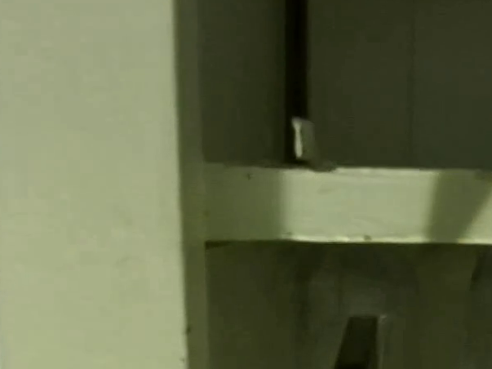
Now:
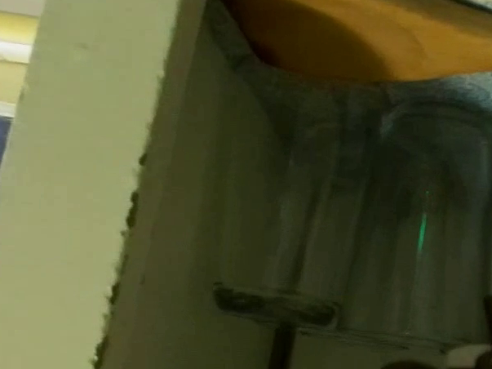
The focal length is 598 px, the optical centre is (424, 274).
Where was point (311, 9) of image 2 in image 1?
out of view
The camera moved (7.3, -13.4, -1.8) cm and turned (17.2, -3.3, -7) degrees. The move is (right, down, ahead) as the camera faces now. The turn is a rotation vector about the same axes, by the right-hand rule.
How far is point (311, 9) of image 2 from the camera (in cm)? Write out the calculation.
Match in image 1: out of view, so can't triangulate
Depth by eye ≈ 24.7 cm
